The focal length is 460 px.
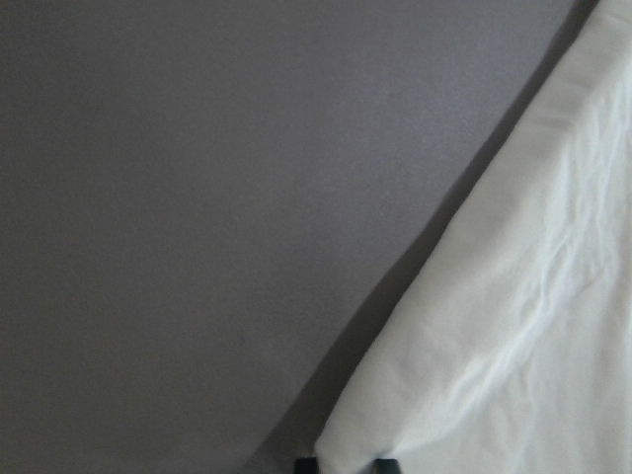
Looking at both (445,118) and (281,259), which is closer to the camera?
(281,259)

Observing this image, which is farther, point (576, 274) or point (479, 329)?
point (576, 274)

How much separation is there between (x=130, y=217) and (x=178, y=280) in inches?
0.89

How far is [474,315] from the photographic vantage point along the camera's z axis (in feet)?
0.604

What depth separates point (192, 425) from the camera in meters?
0.141

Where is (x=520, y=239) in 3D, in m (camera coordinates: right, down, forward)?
(0.087, 0.000, 0.195)

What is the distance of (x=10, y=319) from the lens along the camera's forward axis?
11.8cm

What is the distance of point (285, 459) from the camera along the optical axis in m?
0.157

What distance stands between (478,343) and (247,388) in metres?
0.095

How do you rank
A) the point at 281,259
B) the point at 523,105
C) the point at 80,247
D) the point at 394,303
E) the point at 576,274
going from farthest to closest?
the point at 576,274
the point at 523,105
the point at 394,303
the point at 281,259
the point at 80,247

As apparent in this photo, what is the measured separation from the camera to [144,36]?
12.7 centimetres

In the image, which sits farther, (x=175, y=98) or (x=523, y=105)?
(x=523, y=105)

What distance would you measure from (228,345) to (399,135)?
0.095 m

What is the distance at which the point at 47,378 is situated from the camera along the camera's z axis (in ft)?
0.402

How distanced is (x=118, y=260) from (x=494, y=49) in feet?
0.530

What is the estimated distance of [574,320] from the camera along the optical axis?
0.224 meters

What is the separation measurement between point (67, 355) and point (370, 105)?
0.403 feet

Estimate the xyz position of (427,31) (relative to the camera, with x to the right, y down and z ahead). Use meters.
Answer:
(0.041, -0.077, 0.170)

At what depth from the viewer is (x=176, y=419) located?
139 mm

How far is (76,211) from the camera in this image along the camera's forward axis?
0.123 meters

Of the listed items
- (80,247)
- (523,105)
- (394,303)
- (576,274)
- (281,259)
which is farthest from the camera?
(576,274)

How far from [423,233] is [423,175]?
2.2cm

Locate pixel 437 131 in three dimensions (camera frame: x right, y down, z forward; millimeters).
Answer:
(47, -41, 176)
